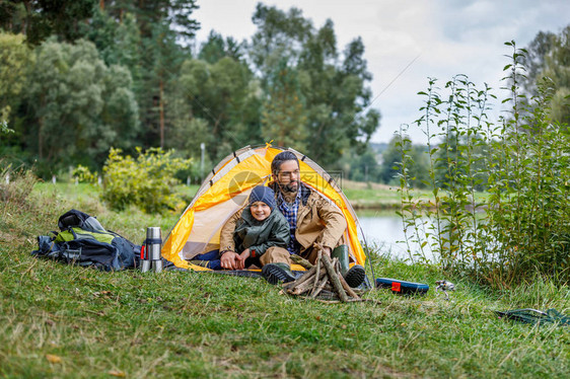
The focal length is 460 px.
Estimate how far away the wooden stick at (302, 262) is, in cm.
461.5
